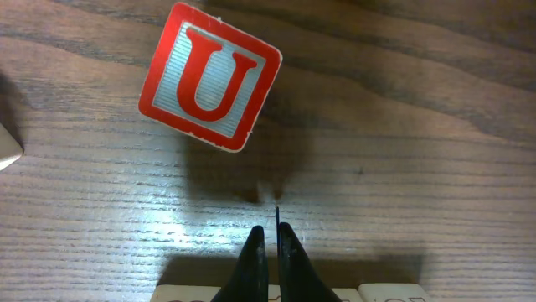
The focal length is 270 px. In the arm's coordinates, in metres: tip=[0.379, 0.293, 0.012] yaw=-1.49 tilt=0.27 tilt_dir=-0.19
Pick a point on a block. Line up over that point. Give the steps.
Block: at (397, 288)
Spot straight below the gripper: (261, 225)
Offset right in the picture ≈ 0.062 m
Offset up in the picture ≈ -0.032 m
Picture right, in the arm's axes = (cos(yaw), sin(yaw)) = (cos(-1.49), sin(-1.49)) = (0.081, -0.997)
Picture up, in the arm's axes = (-sin(yaw), cos(yaw)) = (0.997, 0.081)
Move = offset right × picture right + offset up × picture up = 0.062 × (0.081, -0.997) + (-0.032) × (0.997, 0.081) = (-0.027, -0.064) m
Target = tip + move = (0.379, 0.293) + (-0.027, -0.064) = (0.352, 0.229) m
Length of the move = √((-0.027)² + (-0.064)²) = 0.069 m
Already lined up (within 0.02 m)? 0.069 ≥ 0.02, so no
